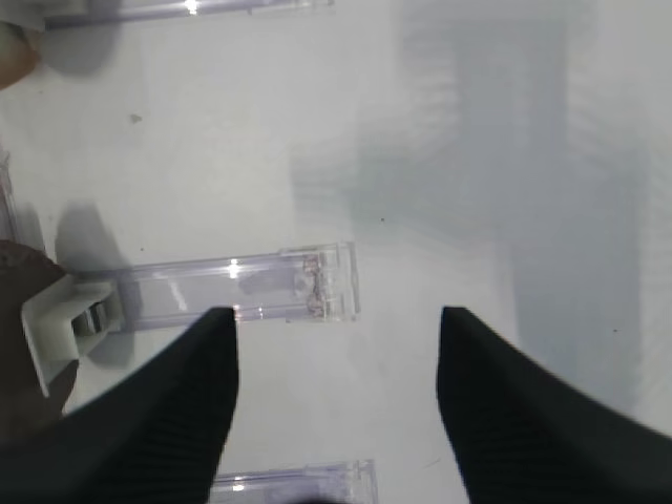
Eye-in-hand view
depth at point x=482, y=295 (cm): 26
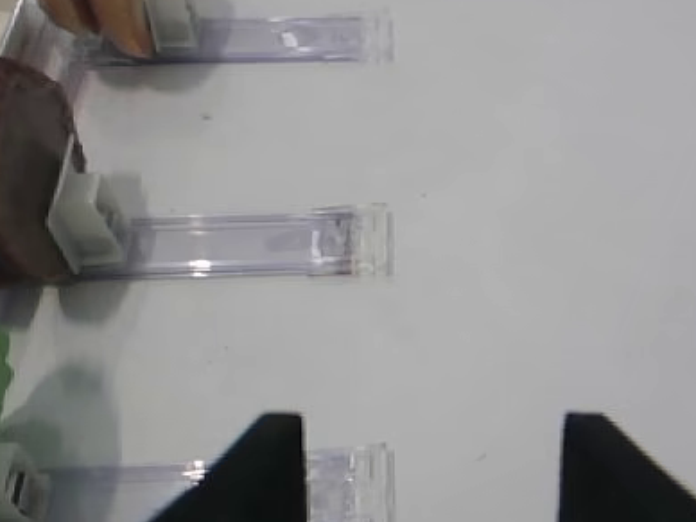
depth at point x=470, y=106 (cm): 46
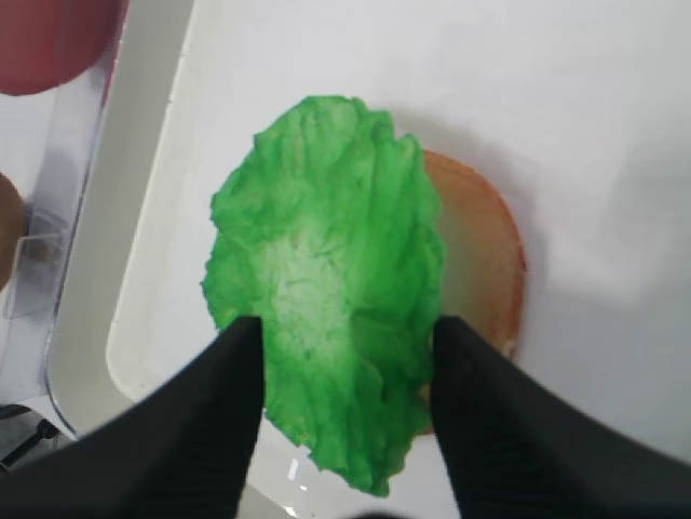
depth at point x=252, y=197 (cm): 13
